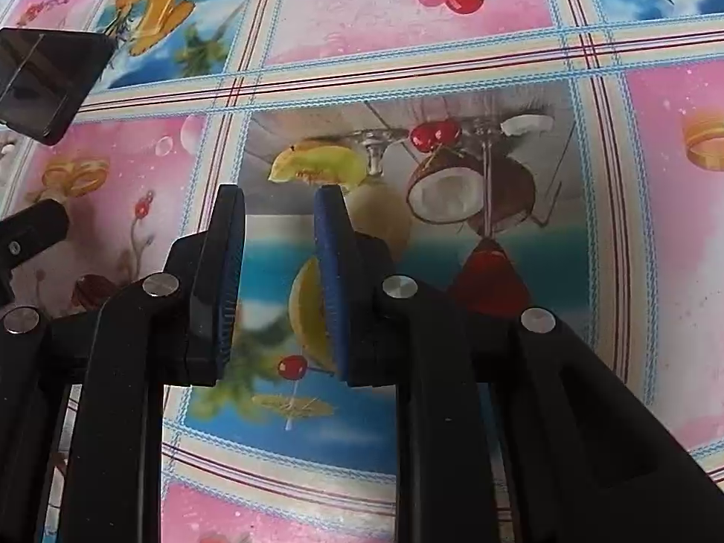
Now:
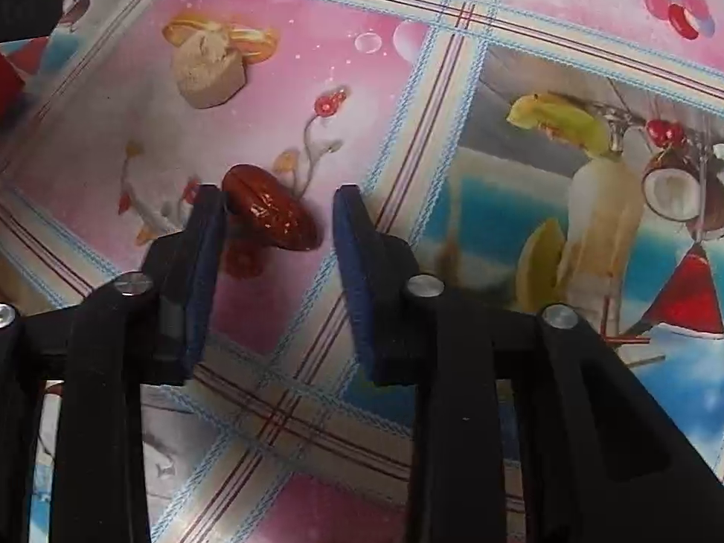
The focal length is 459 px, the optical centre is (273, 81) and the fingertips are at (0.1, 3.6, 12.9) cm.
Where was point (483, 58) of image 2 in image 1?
[247, 129]
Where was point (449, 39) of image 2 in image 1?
[221, 120]
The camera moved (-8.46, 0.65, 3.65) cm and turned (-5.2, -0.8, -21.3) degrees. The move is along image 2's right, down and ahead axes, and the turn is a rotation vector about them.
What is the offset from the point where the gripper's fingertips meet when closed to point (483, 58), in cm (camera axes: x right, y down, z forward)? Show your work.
Match in image 1: (247, 129)
Lens distortion: significant, but it mostly cancels in the depth
With the camera's turn undone = (247, 129) rotated by (5.2, 0.8, 21.3) degrees = (245, 77)
Disparity in x = 245 - 483 = -238 px
Pixels from centre = 245 - 273 = -28 px
Depth = (focal length × move right - pixels from centre × move ahead) / disparity = (459 × (-8.46) - (-28) × 3.65) / (-238) = (-3883.14 - (-102.2)) / (-238) = -3780.94 / (-238) = 15.9 cm
Right of the camera ≈ 7.9 cm
Down from the camera ≈ -0.8 cm
Offset = (right, down, depth) - fingertips = (7.9, -0.8, 15.9) - (0.1, 3.6, 12.9) = (7.8, -4.4, 3.0) cm
Between the fingers? no
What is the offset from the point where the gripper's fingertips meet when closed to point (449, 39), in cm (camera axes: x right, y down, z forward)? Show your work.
Match in image 1: (221, 120)
Lens distortion: small
With the camera's turn undone = (221, 120) rotated by (5.2, 0.8, 21.3) degrees = (224, 59)
Disparity in x = 224 - 449 = -225 px
Pixels from centre = 224 - 273 = -49 px
Depth = (focal length × move right - pixels from centre × move ahead) / disparity = (459 × (-8.46) - (-49) × 3.65) / (-225) = (-3883.14 - (-178.85)) / (-225) = -3704.29 / (-225) = 16.5 cm
Right of the camera ≈ 6.7 cm
Down from the camera ≈ -1.6 cm
Offset = (right, down, depth) - fingertips = (6.7, -1.6, 16.5) - (0.1, 3.6, 12.9) = (6.6, -5.2, 3.6) cm
Between the fingers? no
